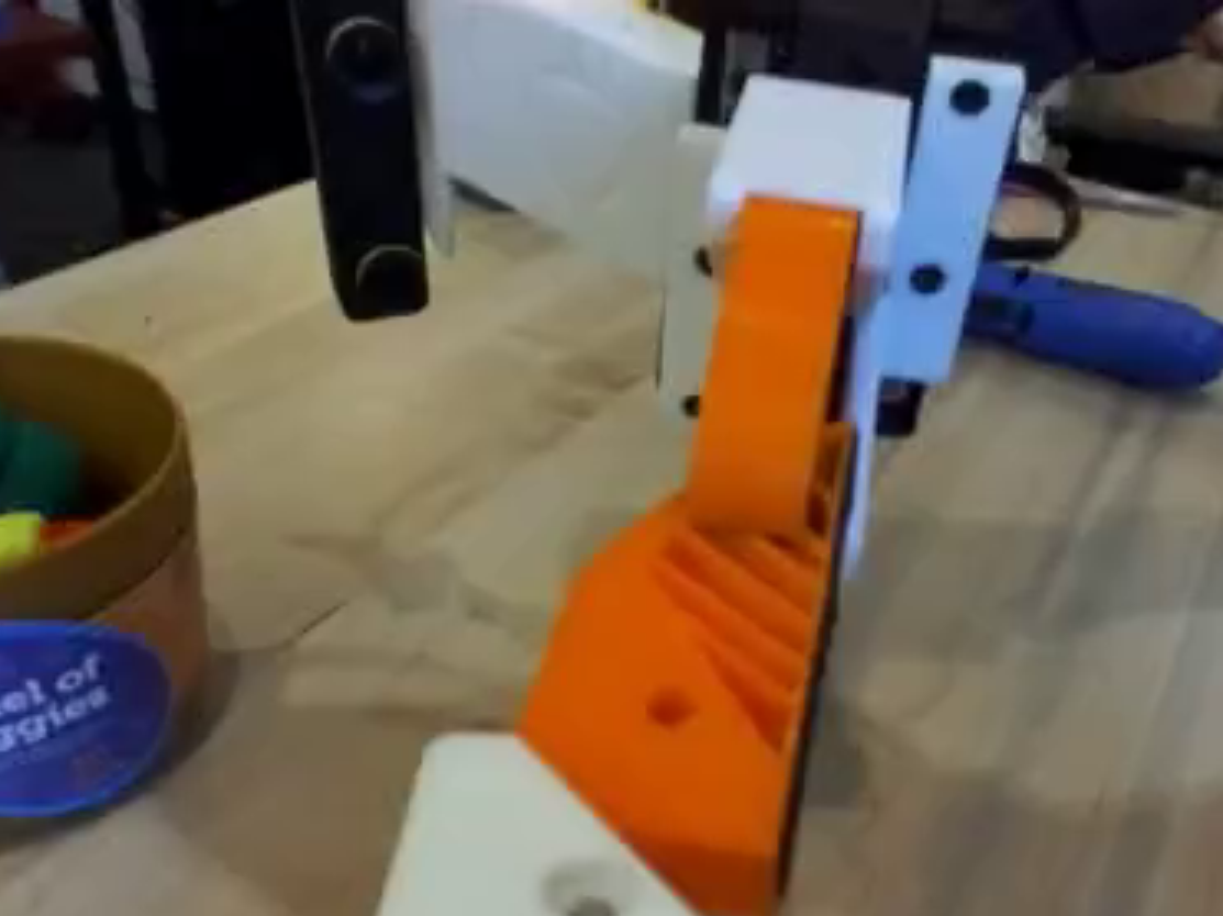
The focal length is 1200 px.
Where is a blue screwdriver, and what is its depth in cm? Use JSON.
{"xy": [1129, 334], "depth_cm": 63.0}
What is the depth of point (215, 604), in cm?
43.4
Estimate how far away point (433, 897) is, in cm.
10.4
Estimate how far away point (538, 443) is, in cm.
54.5
